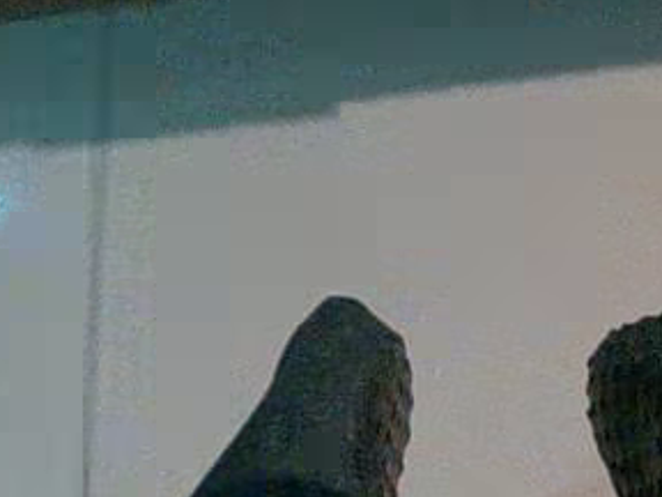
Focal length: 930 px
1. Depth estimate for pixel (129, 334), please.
72.4 centimeters
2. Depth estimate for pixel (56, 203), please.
77.8 centimeters
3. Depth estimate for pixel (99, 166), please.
77.4 centimeters
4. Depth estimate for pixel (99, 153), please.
77.8 centimeters
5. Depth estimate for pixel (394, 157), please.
69.8 centimeters
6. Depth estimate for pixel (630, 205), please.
63.4 centimeters
